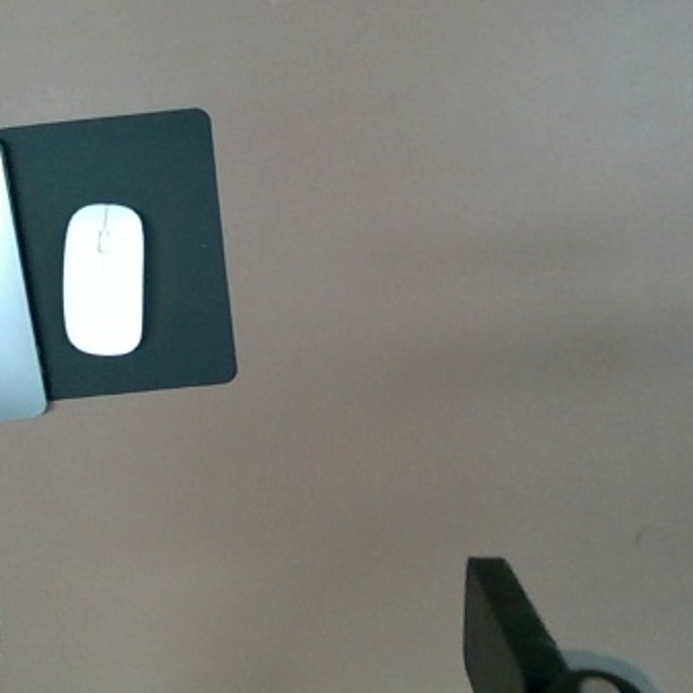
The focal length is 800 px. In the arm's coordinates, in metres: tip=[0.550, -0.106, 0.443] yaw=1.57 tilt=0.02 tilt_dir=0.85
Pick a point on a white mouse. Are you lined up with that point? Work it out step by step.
White mouse: pixel (105, 237)
Going straight down, the gripper lands at: (256, 318)
Error right in the picture ~ -0.108 m
Error up in the picture ~ 0.064 m
Picture right, in the arm's axes = (cos(yaw), sin(yaw)) = (cos(1.57), sin(1.57)) = (0.001, 1.000)
Picture up, in the arm's axes = (-sin(yaw), cos(yaw)) = (-1.000, 0.001)
Move = error right * picture right + error up * picture up = -0.108 * (0.001, 1.000) + 0.064 * (-1.000, 0.001) = (-0.064, -0.108) m
Target = tip + move = (0.550, -0.106) + (-0.064, -0.108) = (0.486, -0.214) m
Length of the move = sqrt((-0.064)**2 + (-0.108)**2) = 0.126 m
Lined up (within 0.02 m)? 0.126 >= 0.02, so no
